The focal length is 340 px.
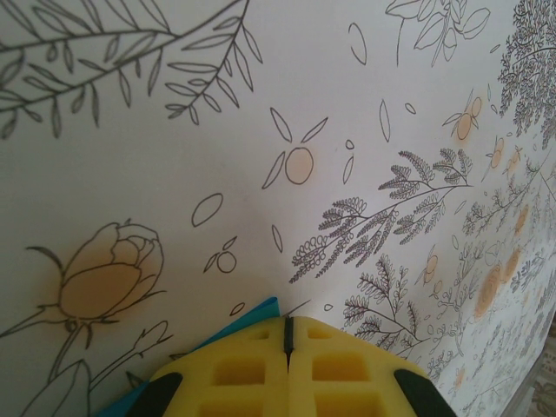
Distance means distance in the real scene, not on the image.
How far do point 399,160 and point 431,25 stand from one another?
41mm

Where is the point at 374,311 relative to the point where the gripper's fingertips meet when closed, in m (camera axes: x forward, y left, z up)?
(0.034, -0.034, -0.004)

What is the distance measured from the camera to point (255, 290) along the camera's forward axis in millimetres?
84

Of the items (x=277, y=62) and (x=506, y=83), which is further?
(x=506, y=83)

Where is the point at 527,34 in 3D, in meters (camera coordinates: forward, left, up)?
(0.151, -0.111, 0.079)

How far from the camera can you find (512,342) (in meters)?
0.337

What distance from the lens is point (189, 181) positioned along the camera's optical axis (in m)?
0.065

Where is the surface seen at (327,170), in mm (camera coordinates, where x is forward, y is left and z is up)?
(89, -12, 10)

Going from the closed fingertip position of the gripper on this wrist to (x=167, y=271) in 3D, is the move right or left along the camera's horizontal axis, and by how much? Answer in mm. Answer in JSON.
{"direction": "left", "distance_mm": 24}

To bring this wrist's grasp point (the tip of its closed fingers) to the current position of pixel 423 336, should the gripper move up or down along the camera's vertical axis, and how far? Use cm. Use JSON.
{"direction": "down", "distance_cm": 3.0}

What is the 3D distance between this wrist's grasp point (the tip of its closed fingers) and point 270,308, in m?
0.011

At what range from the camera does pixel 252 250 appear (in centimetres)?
7.9

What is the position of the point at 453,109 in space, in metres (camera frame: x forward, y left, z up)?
(0.125, -0.064, 0.037)

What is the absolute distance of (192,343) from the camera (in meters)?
0.075

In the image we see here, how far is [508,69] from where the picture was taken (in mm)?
149

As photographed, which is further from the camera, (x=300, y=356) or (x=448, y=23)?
(x=448, y=23)

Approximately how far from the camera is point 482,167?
159 mm

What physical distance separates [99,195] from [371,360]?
5.8cm

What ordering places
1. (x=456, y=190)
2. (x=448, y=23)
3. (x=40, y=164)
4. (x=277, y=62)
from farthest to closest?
1. (x=456, y=190)
2. (x=448, y=23)
3. (x=277, y=62)
4. (x=40, y=164)

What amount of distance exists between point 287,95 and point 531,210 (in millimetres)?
247

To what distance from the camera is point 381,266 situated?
121 millimetres

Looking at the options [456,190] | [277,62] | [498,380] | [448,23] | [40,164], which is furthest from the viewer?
[498,380]

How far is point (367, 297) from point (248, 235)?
0.063 m

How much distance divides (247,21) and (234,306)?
0.201 feet

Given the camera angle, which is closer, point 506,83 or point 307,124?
point 307,124

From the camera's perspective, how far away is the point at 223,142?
0.067m

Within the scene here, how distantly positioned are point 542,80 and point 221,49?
7.80 inches
